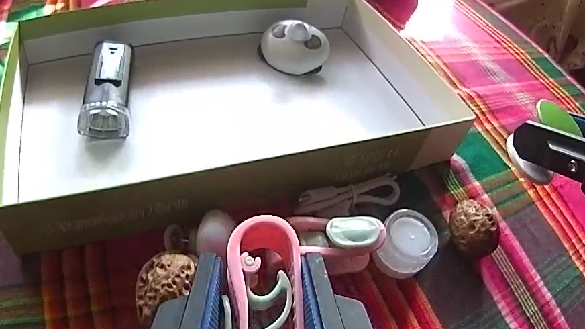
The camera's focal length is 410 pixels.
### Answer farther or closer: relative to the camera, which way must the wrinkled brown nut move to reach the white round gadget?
Farther.

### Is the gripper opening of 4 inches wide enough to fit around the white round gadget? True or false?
True.

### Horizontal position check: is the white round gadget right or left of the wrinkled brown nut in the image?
Right.

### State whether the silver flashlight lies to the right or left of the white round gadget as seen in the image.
Left.

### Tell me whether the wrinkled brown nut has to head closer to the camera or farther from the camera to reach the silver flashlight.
Farther.

